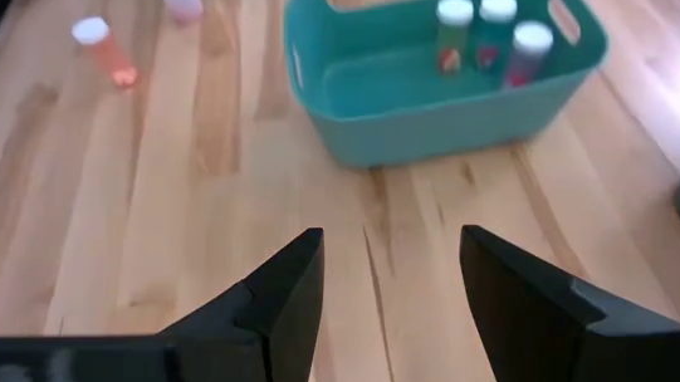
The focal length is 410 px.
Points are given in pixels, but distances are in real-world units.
- distance the spot at column 279, row 108 to the spot at column 504, row 180: 7.5 inches
- lens-to-spot at column 631, row 72 distance: 12.5 inches
- distance camera to the spot at column 29, row 9: 19.0 inches
- the spot at column 244, row 171 camera range: 12.7 inches
- the spot at column 610, row 136 distance from viewpoint: 11.4 inches
- farther from lens, the spot at column 504, row 180 or the spot at column 279, row 108: the spot at column 279, row 108
- the spot at column 627, row 65 range from camera: 12.6 inches
